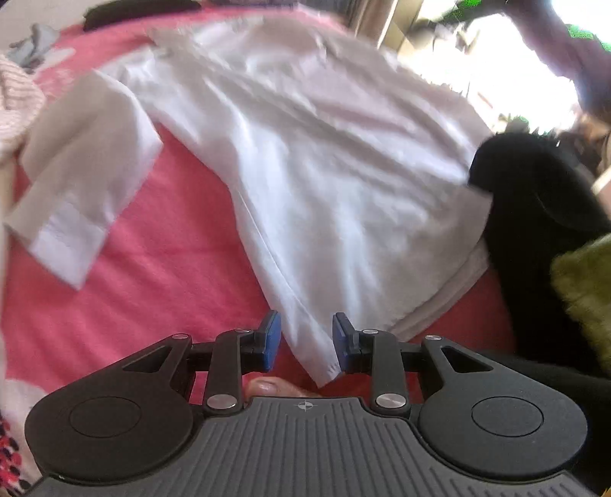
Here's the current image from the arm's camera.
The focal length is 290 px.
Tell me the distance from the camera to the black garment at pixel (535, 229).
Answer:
197 mm
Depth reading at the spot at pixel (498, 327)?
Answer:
218 mm
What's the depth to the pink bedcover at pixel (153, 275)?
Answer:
160 mm
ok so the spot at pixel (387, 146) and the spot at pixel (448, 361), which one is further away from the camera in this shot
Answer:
the spot at pixel (387, 146)
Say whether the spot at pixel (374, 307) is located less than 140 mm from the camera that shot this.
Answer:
no
